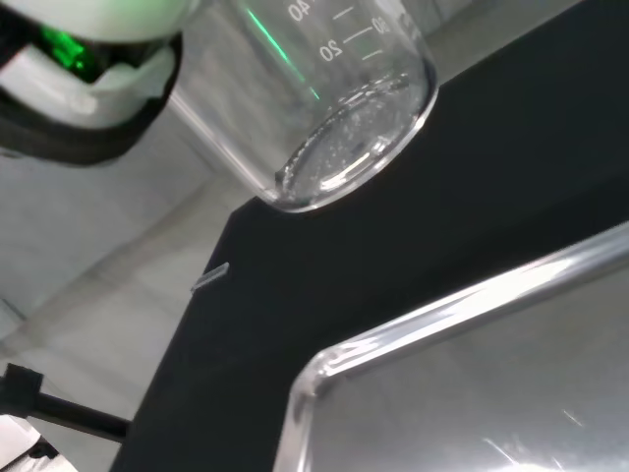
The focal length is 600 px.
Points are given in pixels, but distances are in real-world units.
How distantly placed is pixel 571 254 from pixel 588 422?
0.062 m

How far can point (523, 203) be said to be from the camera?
384 millimetres

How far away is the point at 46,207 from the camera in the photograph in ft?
3.323

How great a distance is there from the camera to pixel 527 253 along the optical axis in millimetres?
341

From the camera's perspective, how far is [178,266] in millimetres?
1086

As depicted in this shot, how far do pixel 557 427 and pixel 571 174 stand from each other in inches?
9.85

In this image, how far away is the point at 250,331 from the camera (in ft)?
1.553

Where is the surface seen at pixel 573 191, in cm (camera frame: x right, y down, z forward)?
(15.3, -2.7, 36.2)

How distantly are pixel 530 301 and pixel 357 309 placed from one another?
0.208 m

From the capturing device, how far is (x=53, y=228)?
1039mm

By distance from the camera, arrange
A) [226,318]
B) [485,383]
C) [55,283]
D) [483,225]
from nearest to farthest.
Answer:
[485,383]
[483,225]
[226,318]
[55,283]

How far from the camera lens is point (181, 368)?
0.498 m

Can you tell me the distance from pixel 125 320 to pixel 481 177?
2.876ft

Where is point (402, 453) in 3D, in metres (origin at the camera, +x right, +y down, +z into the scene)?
(0.026, 0.067, 0.186)

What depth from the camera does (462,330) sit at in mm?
211

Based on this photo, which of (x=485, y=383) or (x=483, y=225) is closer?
(x=485, y=383)

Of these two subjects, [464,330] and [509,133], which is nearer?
[464,330]

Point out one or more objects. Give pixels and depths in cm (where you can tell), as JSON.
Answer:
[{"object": "pan", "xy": [472, 394], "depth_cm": 18.8}, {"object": "beaker", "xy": [324, 109]}]
